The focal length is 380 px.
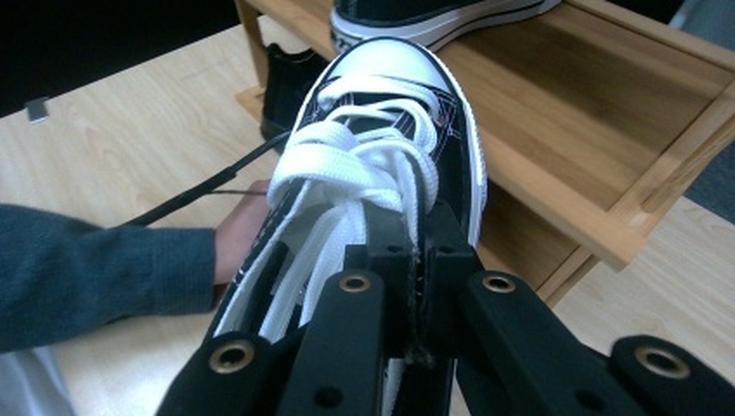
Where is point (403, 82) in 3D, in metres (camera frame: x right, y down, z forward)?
(0.015, -0.053, 0.158)

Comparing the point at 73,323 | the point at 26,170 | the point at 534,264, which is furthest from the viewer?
the point at 26,170

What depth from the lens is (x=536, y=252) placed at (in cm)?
38.5

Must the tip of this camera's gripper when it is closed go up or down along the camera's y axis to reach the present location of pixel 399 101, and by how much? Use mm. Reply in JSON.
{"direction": "up", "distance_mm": 48}

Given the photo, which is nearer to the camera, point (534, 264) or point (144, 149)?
point (534, 264)

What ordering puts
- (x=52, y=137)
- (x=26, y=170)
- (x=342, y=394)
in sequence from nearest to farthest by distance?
(x=342, y=394), (x=26, y=170), (x=52, y=137)

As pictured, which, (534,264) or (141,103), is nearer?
(534,264)

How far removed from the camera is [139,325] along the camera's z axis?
0.344 metres

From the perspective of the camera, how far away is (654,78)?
0.263 m

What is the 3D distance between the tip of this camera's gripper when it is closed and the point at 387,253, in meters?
0.032

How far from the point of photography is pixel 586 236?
184mm

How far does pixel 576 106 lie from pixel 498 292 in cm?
22.4

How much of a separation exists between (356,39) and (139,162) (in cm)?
35.5

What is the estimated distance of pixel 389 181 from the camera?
11.1 cm

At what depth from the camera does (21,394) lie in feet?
1.008

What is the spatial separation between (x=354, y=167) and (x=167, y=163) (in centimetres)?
43.0

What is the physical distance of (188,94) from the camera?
537mm

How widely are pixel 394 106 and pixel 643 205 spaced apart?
142 millimetres

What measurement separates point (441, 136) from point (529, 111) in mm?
125

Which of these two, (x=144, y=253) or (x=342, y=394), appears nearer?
(x=342, y=394)

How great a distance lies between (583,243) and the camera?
0.615ft

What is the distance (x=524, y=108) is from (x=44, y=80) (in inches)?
27.01

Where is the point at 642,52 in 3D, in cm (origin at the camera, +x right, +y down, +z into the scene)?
(20.8, -11.7, 28.2)

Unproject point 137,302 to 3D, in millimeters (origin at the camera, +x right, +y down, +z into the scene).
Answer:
(-183, 76, 299)

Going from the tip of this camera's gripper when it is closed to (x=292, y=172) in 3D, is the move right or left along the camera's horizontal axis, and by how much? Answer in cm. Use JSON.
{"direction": "left", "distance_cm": 2.9}

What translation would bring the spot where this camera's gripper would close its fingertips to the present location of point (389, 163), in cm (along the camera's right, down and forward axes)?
(-0.2, -2.0, 0.1)

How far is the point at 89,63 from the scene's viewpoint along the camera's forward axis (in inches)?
22.87
